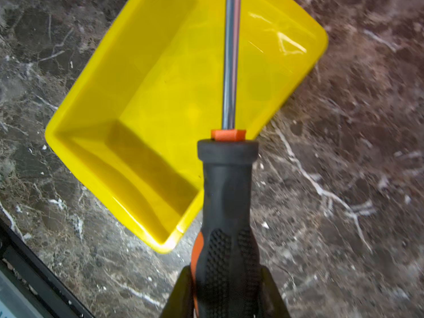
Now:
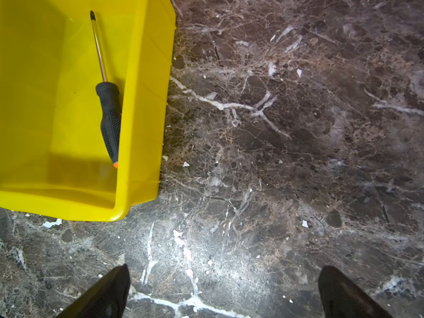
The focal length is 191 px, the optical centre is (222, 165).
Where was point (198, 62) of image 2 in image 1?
[316, 138]
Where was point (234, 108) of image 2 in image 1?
[332, 199]
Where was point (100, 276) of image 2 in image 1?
[150, 279]
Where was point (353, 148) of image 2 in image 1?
[422, 289]
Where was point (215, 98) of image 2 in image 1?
[317, 180]
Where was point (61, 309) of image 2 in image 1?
[104, 288]
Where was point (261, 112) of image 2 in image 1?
[355, 215]
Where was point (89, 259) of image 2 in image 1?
[144, 260]
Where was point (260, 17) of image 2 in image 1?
[395, 127]
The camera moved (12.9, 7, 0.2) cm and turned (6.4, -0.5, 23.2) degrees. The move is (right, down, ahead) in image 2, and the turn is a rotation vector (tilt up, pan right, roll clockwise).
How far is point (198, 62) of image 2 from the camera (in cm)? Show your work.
Match in image 1: (316, 138)
Lens distortion: small, but non-square pixels can throw off triangulation
Depth ≈ 23.5 cm
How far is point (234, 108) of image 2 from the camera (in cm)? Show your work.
Match in image 1: (332, 199)
Lens distortion: small
With the camera's turn undone = (332, 199) rotated by (-6.4, 0.5, -23.2) degrees = (345, 173)
Shift in x = 345 - 234 = 111 px
Pixels from centre = 345 - 222 = 123 px
Depth = (focal length × move right - pixels from centre × move ahead) / shift = (191 × 12.9 - 123 × 0.2) / 111 = (2463.9 - 24.6) / 111 = 2439.3 / 111 = 22.0 cm
